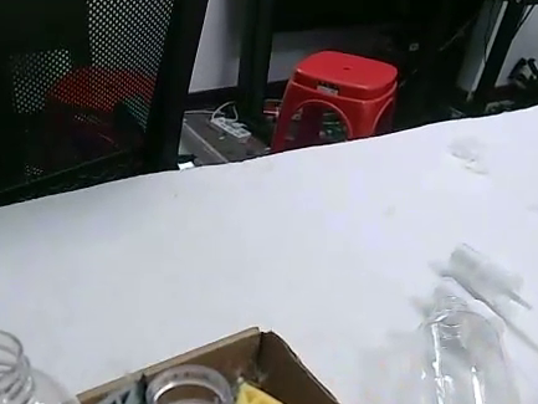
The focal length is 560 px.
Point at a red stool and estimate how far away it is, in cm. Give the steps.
Pixel: (351, 86)
Endpoints: (284, 97), (390, 120)
Size in the image = √((390 − 284)² + (120 − 97)²) = 108 px
Real size ≈ 31.0 cm
Distance = focal length × real size ÷ size in the image = 560 × 31.0 ÷ 108 = 160.7 cm
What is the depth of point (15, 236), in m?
0.32
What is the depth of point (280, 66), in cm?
215.9
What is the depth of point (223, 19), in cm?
194.4
